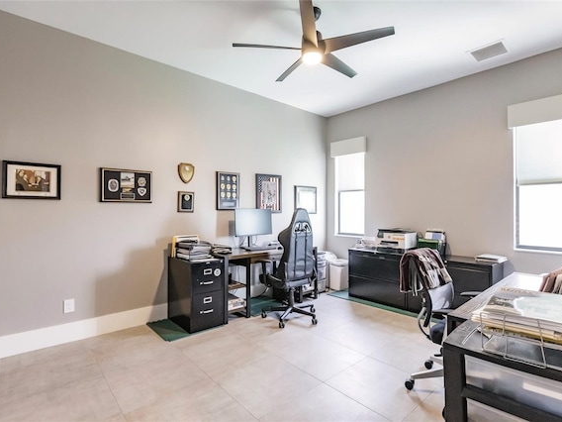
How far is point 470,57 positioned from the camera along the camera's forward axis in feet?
11.0

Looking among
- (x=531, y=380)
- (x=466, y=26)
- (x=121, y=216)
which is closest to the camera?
(x=531, y=380)

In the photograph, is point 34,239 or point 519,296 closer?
point 519,296

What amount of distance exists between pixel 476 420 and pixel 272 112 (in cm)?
445

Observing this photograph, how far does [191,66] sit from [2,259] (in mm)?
2766

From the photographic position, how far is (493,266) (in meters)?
3.22

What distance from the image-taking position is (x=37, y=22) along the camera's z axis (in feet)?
9.58

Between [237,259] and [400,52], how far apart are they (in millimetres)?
2993

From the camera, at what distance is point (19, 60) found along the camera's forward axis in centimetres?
286

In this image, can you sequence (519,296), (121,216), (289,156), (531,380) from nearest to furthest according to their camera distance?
1. (531,380)
2. (519,296)
3. (121,216)
4. (289,156)

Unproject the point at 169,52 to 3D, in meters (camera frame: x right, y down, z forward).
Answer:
(-1.24, -1.76, 3.42)

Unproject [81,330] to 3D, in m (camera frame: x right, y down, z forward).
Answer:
(-2.02, 1.21, 3.14)

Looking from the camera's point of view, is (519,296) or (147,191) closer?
(519,296)

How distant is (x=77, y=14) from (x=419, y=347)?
173 inches

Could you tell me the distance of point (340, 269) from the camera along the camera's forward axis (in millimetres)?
4935

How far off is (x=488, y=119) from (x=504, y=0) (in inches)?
60.1

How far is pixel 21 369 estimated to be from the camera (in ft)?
8.34

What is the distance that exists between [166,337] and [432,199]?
3.77 metres

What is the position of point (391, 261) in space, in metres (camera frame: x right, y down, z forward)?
(1.51, 0.68, 4.06)

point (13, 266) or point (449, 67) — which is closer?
point (13, 266)

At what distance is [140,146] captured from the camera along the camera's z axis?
11.6 feet

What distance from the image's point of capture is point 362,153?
506cm

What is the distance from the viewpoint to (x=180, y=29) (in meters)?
2.96
